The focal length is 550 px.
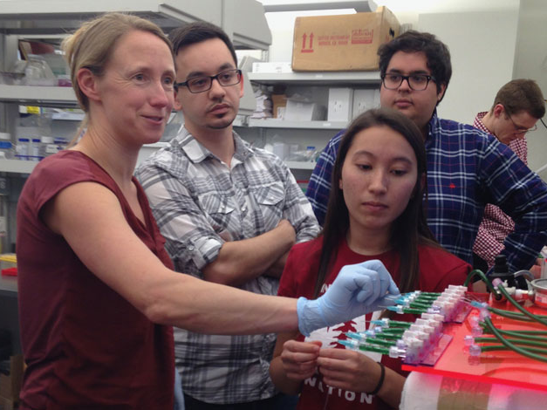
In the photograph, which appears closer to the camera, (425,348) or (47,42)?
(425,348)

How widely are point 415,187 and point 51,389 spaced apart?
87cm

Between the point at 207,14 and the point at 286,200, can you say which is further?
the point at 207,14

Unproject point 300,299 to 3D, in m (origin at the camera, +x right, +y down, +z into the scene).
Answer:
(0.05, 0.16, 0.92)

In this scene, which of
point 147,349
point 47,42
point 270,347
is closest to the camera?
point 147,349

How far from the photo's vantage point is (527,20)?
5.18m

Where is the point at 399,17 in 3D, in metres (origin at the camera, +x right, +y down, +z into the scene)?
(1.16, -1.72, 5.03)

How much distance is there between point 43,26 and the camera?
2759 mm

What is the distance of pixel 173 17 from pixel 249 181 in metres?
0.92

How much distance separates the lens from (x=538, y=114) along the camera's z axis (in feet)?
9.97

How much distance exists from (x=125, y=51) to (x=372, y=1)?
3495 millimetres

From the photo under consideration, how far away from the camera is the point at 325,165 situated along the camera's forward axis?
1741 mm

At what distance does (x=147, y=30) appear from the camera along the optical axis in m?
1.15

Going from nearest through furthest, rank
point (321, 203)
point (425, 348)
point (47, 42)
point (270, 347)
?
point (425, 348) → point (270, 347) → point (321, 203) → point (47, 42)

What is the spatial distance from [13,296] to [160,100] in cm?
127

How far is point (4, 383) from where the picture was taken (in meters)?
2.61

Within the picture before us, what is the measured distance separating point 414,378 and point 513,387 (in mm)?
105

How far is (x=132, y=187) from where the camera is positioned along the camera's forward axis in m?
1.23

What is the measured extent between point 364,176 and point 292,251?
25 centimetres

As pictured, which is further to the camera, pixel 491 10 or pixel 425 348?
pixel 491 10

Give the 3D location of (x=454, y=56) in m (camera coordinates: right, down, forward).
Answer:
(1.44, -1.18, 4.33)

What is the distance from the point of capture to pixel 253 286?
4.77 feet

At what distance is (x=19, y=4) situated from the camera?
227 cm
